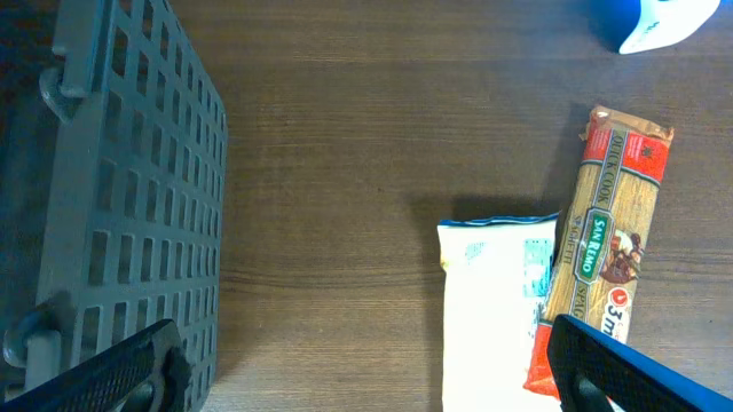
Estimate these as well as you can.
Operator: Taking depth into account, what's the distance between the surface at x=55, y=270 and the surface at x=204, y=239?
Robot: Roughly 195 mm.
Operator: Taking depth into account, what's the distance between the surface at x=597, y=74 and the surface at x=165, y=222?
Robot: Roughly 496 mm.
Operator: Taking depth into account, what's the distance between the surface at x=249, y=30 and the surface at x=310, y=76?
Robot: Roughly 102 mm.
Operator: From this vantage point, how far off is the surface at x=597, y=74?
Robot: Roughly 452 mm.
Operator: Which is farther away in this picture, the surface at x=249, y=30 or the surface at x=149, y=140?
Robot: The surface at x=249, y=30.
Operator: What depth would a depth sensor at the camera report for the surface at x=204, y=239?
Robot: Roughly 355 mm.
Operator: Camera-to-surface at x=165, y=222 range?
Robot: Roughly 264 mm.
